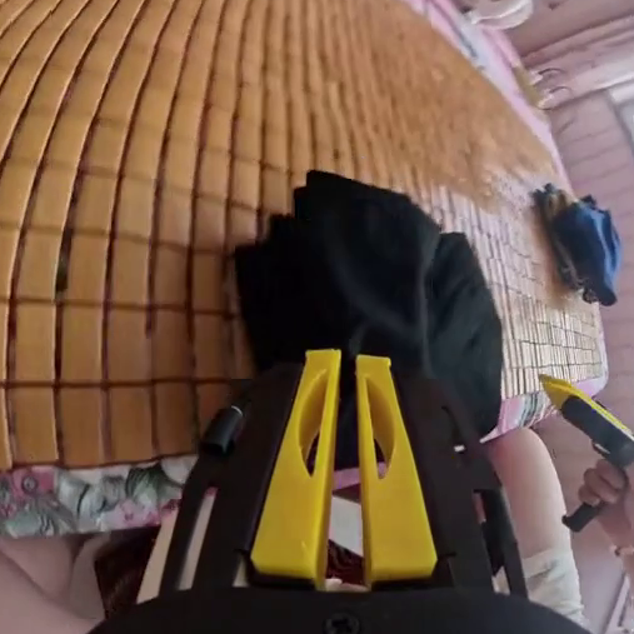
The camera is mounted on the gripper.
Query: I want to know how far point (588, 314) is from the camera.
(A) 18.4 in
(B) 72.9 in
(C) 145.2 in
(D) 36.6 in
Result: D
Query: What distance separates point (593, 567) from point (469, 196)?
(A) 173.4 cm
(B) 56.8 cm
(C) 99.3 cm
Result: A
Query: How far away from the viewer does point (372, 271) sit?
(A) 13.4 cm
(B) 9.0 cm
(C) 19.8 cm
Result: C
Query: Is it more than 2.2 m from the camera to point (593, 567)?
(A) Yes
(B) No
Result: B
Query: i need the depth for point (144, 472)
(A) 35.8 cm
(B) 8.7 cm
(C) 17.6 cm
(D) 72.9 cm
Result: C
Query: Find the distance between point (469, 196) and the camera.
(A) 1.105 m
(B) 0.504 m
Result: B
